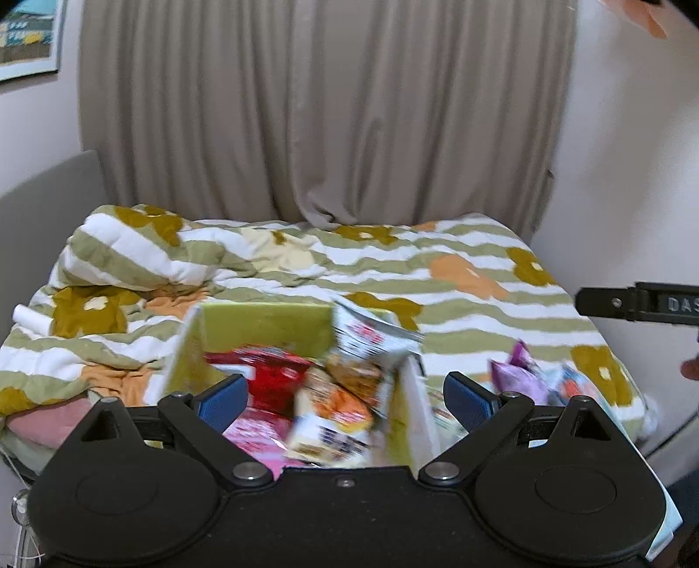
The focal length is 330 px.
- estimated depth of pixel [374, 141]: 116.3 centimetres
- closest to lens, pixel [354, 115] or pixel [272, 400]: pixel [272, 400]
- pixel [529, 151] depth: 128.2 centimetres
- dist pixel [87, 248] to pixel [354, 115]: 103.7 centimetres
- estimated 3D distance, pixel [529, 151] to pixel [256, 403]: 161.2 centimetres
